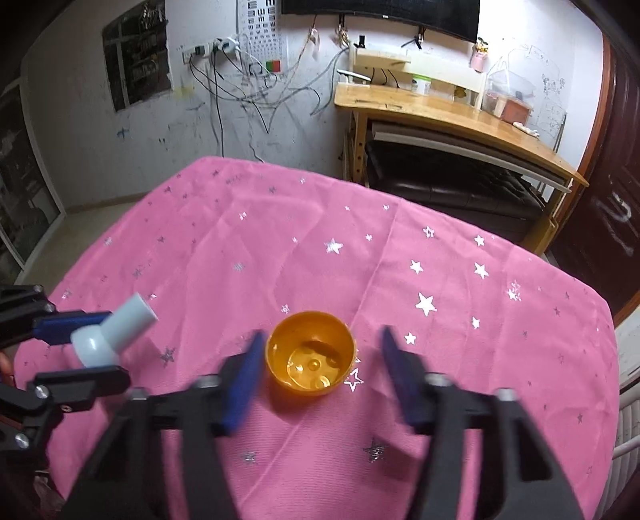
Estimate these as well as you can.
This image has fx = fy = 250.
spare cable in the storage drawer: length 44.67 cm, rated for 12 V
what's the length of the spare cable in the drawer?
44.67 cm
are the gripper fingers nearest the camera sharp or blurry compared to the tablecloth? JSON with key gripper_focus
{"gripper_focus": "blurry"}
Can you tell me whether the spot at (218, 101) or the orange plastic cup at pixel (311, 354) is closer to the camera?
orange plastic cup at pixel (311, 354)
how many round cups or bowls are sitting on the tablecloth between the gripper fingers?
There is one between the fingers.
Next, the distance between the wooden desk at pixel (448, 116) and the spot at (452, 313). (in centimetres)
77.5
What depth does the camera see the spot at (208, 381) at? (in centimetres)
7.4
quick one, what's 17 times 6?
17 times 6 is 102.
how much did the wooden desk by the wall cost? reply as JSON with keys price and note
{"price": null, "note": "can't tell the price from a photo"}
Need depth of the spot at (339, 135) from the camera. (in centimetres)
120.6
